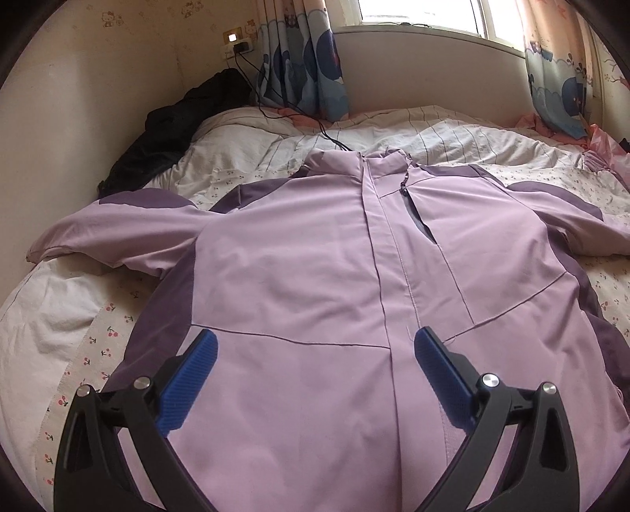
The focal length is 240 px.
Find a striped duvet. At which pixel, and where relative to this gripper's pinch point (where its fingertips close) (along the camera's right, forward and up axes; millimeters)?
[452, 133], offset (369, 380, 385)

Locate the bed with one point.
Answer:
(59, 327)

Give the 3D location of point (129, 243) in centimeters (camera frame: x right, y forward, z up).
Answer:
(-24.6, 25.0, 2.7)

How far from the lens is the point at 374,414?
114 millimetres

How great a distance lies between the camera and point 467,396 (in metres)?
0.061

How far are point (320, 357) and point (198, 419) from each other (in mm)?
94

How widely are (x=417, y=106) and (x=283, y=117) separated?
1.712 feet

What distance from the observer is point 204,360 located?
0.094 metres

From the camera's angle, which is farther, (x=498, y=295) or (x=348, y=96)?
(x=348, y=96)

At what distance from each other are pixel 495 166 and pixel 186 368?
2.213 ft

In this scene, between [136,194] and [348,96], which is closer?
[136,194]

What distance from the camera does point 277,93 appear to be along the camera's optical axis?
706mm

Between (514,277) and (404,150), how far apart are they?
44.6 cm

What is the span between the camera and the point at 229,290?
224mm

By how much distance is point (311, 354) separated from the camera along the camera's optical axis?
0.158 metres

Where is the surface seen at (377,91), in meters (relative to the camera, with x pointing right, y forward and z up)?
(0.233, 0.727, 0.651)

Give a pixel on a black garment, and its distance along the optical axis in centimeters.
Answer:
[169, 138], 50.9 centimeters

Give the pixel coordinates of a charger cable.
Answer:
(301,113)

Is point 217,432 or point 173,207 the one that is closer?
point 217,432

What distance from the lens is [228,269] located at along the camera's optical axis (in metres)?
0.248

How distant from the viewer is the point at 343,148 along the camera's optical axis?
0.549 m

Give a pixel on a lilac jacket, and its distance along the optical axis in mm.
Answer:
[315, 284], 221 mm
